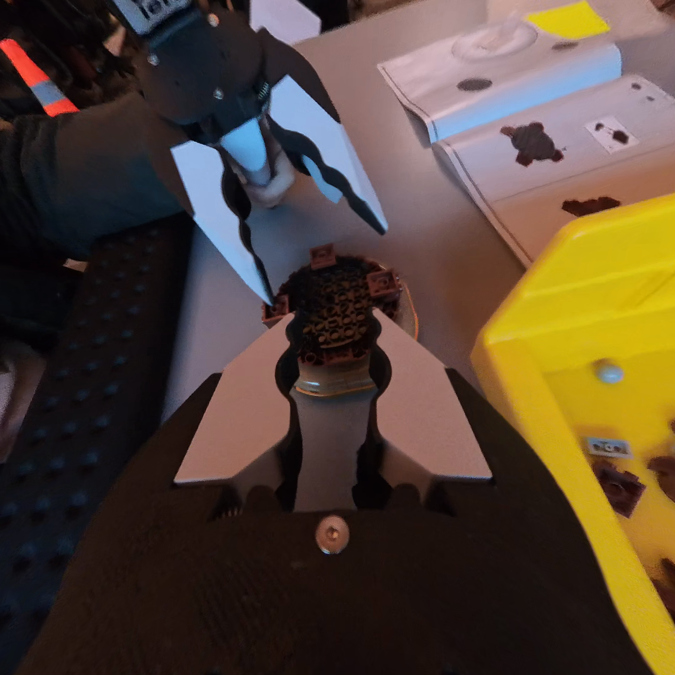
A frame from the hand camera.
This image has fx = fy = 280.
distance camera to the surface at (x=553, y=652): 0.038m
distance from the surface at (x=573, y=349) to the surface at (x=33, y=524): 0.300m
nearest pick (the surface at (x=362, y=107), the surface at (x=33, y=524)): The surface at (x=33, y=524)
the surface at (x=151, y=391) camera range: 0.194m
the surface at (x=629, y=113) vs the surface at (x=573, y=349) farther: The surface at (x=629, y=113)
